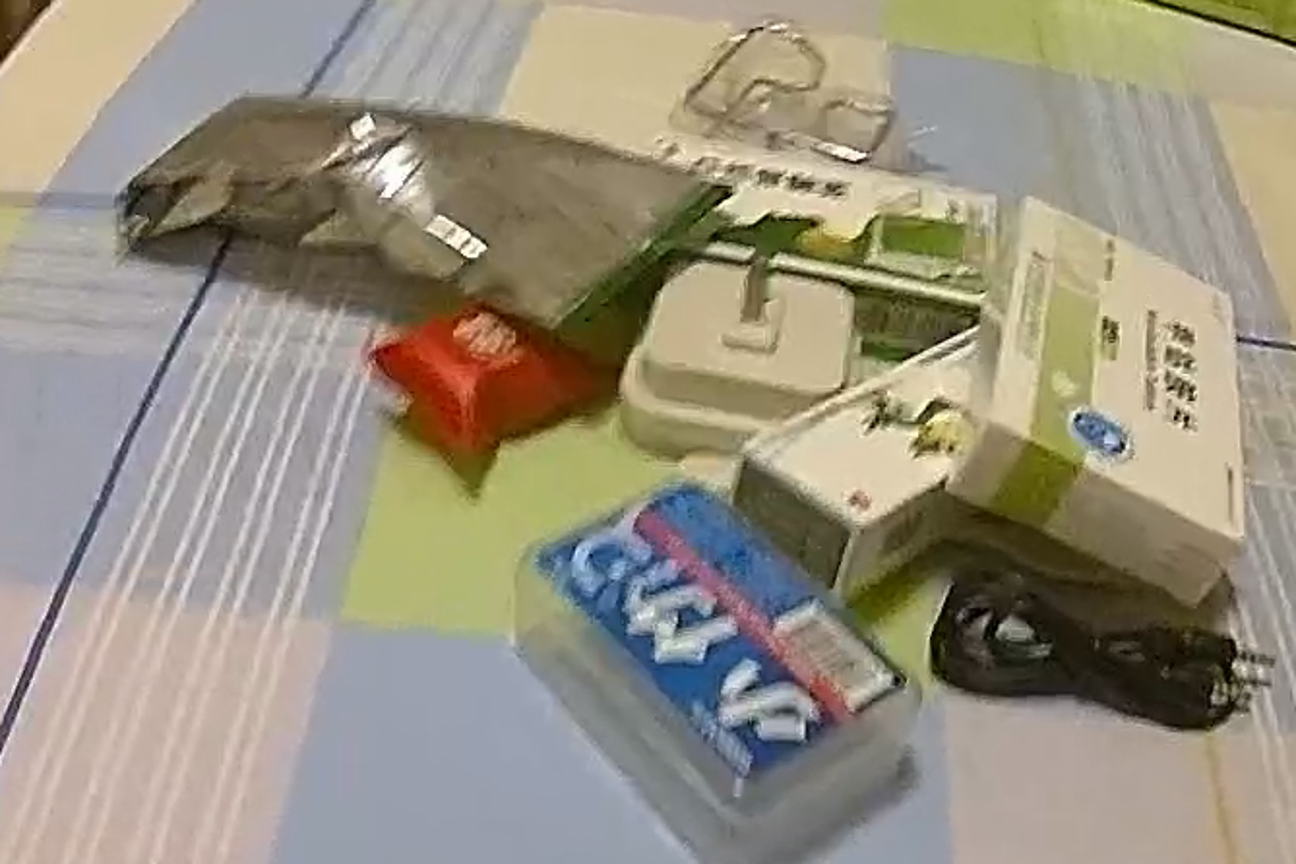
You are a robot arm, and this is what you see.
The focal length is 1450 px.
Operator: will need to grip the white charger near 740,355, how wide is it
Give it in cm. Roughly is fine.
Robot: Somewhere near 6 cm.
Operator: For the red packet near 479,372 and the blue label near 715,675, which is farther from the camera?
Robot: The red packet sits farther back.
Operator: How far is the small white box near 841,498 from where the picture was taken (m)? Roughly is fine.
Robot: The small white box near 841,498 sits about 0.34 m away.
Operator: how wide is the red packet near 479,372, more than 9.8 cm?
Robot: no
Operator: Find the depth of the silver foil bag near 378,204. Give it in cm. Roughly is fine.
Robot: 39 cm.
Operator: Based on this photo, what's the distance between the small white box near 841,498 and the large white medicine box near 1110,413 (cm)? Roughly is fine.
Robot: approx 7 cm
